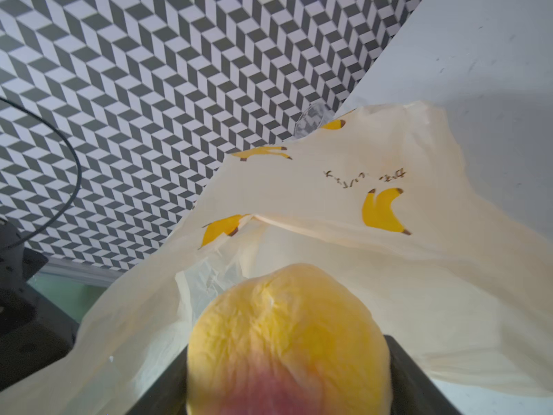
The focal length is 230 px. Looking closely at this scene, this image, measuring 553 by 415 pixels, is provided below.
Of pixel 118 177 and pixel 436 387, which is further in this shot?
pixel 118 177

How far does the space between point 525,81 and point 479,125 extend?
61 millimetres

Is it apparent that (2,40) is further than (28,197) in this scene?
No

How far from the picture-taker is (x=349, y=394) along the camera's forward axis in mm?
62

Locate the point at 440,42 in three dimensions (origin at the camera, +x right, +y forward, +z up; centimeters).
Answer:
(27.3, 40.4, 25.8)

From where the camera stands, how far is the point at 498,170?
0.273 m

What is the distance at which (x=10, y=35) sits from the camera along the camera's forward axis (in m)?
0.330

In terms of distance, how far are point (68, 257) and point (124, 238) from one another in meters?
0.147

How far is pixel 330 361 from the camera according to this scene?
65mm

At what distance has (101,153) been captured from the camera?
459 millimetres

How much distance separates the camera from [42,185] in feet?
1.492

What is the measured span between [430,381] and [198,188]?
1.886 ft

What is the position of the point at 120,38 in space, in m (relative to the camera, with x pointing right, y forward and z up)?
(-0.255, 0.375, 0.255)

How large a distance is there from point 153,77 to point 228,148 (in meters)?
0.191

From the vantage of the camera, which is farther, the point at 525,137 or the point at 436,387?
the point at 525,137

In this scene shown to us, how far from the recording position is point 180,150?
51.4 centimetres

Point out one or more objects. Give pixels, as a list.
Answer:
- bag (358, 202)

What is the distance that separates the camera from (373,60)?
0.538m
